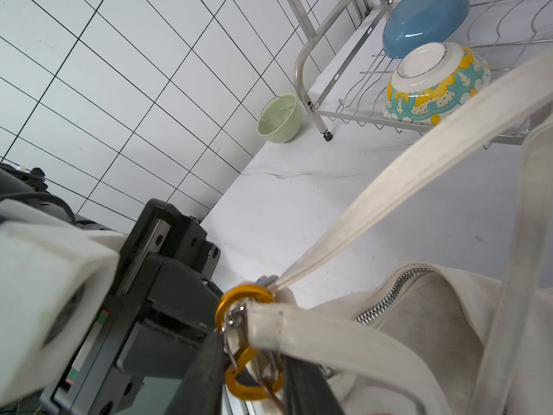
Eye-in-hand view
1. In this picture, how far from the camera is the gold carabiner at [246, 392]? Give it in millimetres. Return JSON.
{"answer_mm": 97}
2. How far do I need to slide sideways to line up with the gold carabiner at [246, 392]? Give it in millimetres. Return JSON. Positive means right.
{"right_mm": -3}
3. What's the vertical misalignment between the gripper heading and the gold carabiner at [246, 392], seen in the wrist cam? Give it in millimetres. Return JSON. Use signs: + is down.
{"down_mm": 17}
